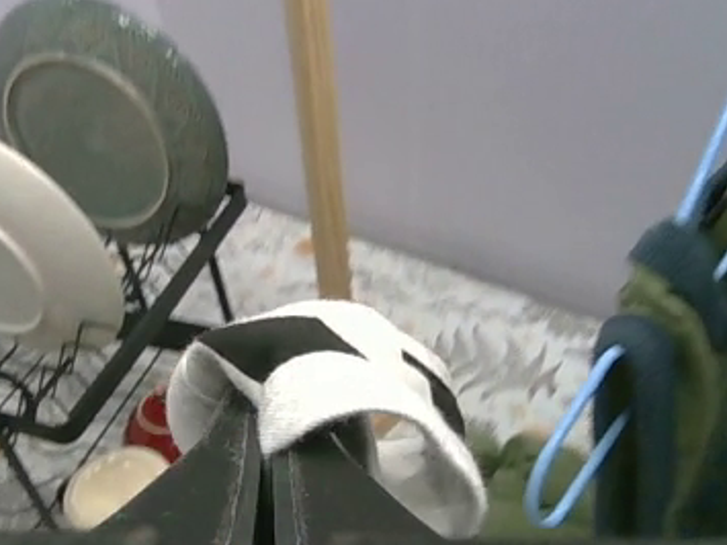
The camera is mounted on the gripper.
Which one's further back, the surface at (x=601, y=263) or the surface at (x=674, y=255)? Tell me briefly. The surface at (x=601, y=263), by depth.
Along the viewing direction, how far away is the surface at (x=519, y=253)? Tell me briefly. Approximately 90.5 cm.
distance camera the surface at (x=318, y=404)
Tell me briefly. Around 10.7 cm.
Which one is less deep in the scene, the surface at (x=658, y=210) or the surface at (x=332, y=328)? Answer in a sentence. The surface at (x=332, y=328) is closest.
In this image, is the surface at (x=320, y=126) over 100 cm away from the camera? No.
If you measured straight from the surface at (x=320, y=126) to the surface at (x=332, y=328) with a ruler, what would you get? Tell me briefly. About 39.6 cm apart.
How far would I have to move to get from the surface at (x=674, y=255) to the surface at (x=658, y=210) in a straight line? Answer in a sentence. I'd say 57.0 cm.
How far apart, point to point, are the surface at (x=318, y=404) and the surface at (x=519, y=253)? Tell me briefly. 81.8 cm
